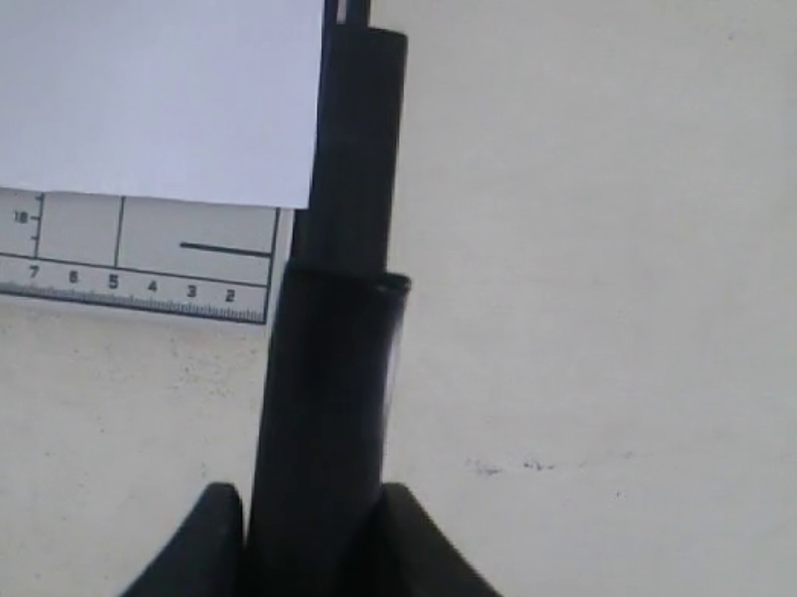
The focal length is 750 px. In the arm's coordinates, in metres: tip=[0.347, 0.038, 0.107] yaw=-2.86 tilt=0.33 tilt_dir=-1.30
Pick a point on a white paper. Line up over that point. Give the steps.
White paper: pixel (182, 99)
Going straight down, the gripper lands at: (304, 533)
Error right in the picture: about -0.032 m
Error up in the picture: about 0.090 m
Picture right, in the arm's axes = (cos(yaw), sin(yaw)) = (cos(-2.86), sin(-2.86)) = (-0.961, -0.278)
Picture up, in the arm's axes = (-sin(yaw), cos(yaw)) = (0.278, -0.961)
Move = error right * picture right + error up * picture up = -0.032 * (-0.961, -0.278) + 0.090 * (0.278, -0.961) = (0.056, -0.078) m
Goal = tip + move = (0.347, 0.038) + (0.056, -0.078) = (0.403, -0.040) m
Length of the move = sqrt(0.056^2 + (-0.078)^2) = 0.096 m
Lined up already (within 0.02 m)? 0.096 >= 0.02, so no
